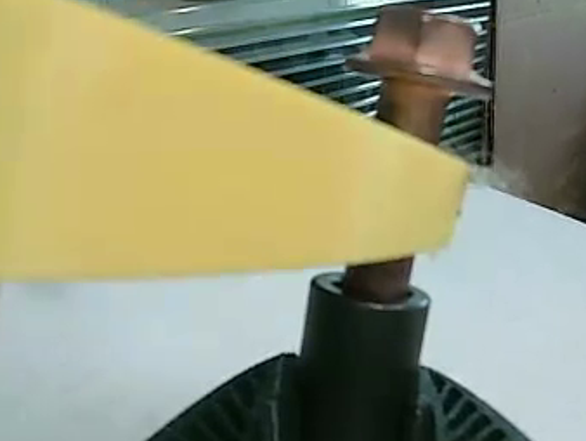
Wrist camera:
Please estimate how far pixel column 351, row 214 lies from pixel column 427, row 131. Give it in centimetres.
3.5

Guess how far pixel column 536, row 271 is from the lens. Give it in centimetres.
44.1

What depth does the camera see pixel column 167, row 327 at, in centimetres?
37.8

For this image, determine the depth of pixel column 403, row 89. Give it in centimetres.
12.5

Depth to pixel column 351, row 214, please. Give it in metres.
0.098

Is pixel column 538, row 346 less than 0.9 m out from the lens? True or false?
True

